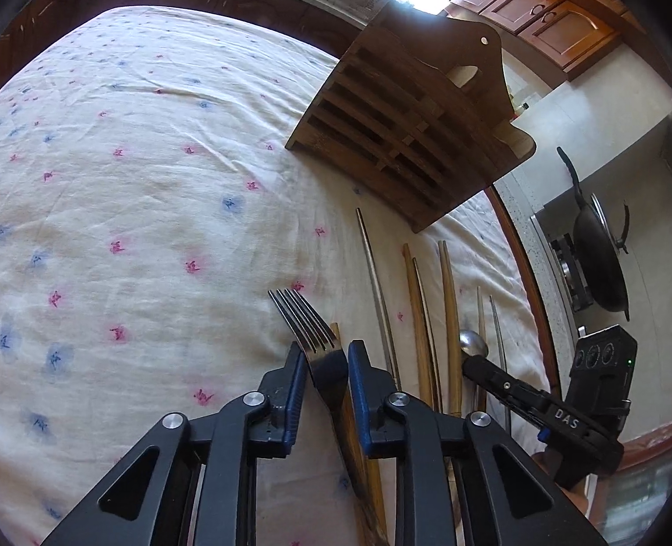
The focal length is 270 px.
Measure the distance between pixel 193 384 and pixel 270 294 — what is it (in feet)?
0.185

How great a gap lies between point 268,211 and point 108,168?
98mm

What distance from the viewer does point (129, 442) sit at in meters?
0.063

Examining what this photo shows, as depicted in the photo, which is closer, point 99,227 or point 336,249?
point 99,227

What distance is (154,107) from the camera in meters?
0.129

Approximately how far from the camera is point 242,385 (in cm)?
10.2

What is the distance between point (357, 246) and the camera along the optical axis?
18.0 cm

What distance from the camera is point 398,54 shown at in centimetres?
11.9

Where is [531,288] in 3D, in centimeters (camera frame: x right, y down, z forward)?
(37.6, 2.7, 42.1)

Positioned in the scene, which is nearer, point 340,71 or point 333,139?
point 340,71

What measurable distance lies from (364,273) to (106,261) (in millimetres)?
145

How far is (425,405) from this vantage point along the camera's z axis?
0.252ft

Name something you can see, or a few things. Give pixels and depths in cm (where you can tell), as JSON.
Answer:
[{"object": "fork", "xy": [303, 319], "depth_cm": 12.9}, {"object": "tablecloth", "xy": [140, 202], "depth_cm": 10.4}, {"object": "wok", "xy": [601, 264]}, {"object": "wooden rack", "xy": [407, 137], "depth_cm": 16.7}]

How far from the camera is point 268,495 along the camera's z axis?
84 millimetres

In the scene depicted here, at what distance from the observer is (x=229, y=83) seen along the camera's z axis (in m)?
0.183

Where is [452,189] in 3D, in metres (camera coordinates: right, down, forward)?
(0.092, -0.066, 0.193)

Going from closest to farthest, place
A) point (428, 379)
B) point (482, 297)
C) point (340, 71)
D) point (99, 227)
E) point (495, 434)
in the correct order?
point (495, 434) < point (99, 227) < point (340, 71) < point (428, 379) < point (482, 297)

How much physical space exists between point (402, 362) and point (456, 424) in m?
0.091
